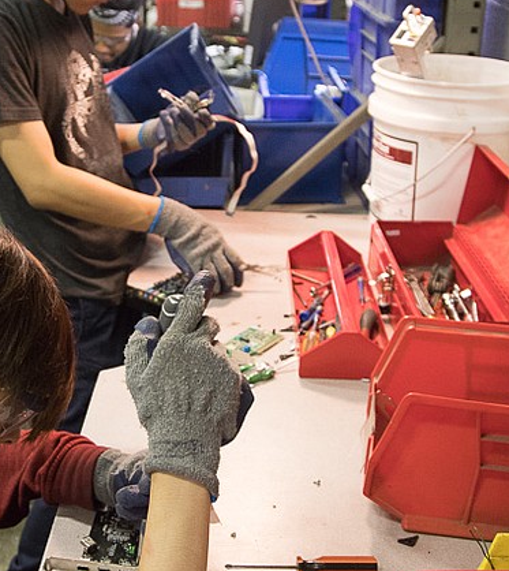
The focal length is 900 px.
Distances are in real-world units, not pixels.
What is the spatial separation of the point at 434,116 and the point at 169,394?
38.0 inches

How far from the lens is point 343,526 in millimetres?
1096

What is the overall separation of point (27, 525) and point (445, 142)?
1.00 metres

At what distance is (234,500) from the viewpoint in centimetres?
113

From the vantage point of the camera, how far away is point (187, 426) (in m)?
0.86

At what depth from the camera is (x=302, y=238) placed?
205cm

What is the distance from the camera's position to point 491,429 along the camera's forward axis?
41.6 inches

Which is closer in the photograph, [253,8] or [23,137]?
[23,137]

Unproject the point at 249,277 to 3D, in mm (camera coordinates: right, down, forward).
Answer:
(-12, -15, 1824)

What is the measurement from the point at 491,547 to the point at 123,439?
536mm

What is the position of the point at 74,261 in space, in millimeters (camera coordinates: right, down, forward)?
(-334, -44, 1653)

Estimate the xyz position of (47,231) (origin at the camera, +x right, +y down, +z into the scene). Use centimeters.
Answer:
(-38, -10, 162)

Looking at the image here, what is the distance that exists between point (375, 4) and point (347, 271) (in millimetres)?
1367

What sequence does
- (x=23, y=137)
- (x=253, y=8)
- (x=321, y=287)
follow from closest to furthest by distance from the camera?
1. (x=23, y=137)
2. (x=321, y=287)
3. (x=253, y=8)

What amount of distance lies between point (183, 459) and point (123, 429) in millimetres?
454

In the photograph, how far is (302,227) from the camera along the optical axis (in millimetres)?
2142

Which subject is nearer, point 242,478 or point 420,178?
point 242,478

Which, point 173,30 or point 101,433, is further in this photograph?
point 173,30

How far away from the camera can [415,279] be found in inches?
63.8

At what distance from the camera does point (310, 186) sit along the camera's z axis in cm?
255

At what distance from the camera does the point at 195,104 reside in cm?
188

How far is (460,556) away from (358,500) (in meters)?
0.14

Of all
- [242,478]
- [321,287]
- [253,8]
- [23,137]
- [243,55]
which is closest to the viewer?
[242,478]
